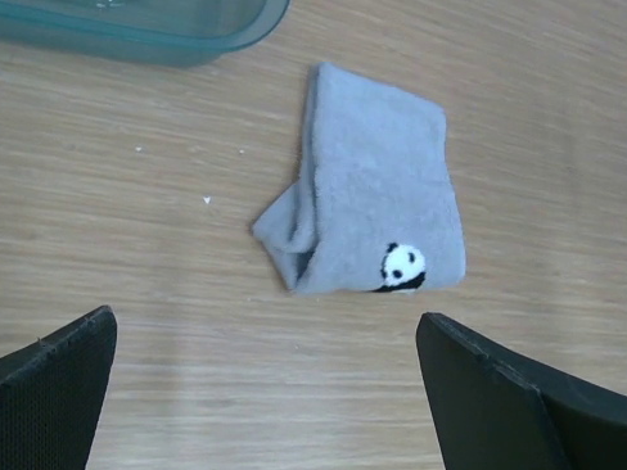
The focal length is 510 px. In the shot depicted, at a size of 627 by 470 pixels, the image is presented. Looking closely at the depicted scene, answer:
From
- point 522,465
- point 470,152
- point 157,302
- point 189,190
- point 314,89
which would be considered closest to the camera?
point 522,465

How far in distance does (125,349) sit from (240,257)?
0.360 feet

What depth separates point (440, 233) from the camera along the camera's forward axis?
0.455m

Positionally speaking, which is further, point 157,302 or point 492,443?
point 157,302

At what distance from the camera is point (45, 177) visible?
0.341 m

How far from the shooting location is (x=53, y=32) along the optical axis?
0.992 ft

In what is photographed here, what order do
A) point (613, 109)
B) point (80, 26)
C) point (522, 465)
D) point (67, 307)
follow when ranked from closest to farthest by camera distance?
point (522, 465), point (80, 26), point (67, 307), point (613, 109)

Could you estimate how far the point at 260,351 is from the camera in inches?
14.89

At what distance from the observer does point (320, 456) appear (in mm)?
379

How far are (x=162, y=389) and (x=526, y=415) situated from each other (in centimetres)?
29.9

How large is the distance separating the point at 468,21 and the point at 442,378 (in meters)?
0.536

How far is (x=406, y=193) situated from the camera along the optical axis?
17.85 inches

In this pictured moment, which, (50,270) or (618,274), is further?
(618,274)

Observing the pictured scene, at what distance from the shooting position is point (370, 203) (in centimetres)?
43.1

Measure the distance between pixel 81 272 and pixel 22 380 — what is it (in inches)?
10.52

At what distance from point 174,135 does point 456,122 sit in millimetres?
291

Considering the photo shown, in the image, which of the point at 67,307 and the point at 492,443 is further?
the point at 67,307

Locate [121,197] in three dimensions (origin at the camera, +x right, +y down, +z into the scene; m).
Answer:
(-0.140, -0.028, 0.361)

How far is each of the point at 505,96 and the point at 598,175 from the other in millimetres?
152

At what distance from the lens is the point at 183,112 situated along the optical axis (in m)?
0.398

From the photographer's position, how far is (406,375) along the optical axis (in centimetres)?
43.0

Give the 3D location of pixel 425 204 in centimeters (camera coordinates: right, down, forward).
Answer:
(10.0, -2.7, 45.9)

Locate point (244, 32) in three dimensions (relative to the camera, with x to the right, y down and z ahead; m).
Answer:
(-0.048, -0.139, 0.351)
